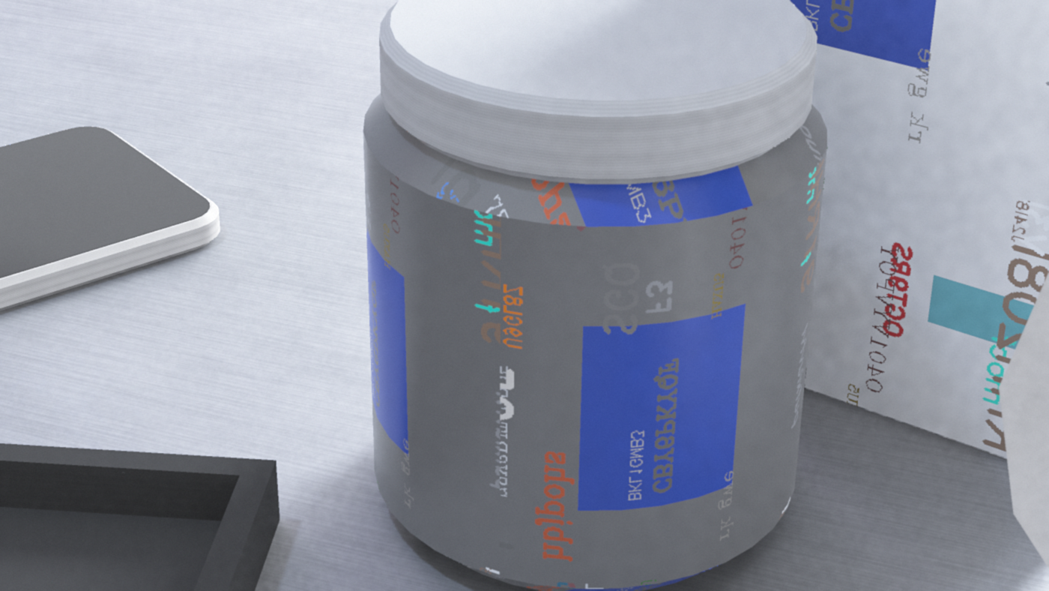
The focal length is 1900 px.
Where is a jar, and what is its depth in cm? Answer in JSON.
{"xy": [591, 280], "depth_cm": 31.5}
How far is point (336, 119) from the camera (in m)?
0.545
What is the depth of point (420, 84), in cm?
31.7
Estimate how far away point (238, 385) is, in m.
0.417
